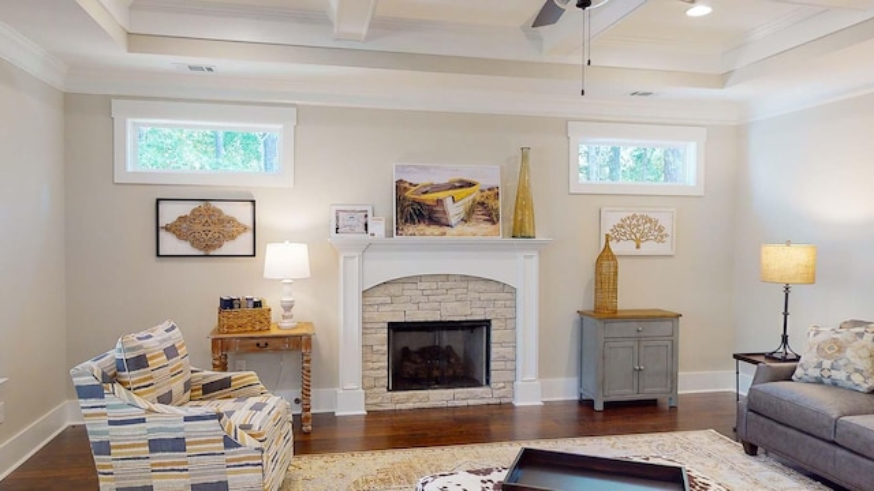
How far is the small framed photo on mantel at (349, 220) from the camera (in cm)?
475.8
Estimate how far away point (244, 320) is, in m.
4.266
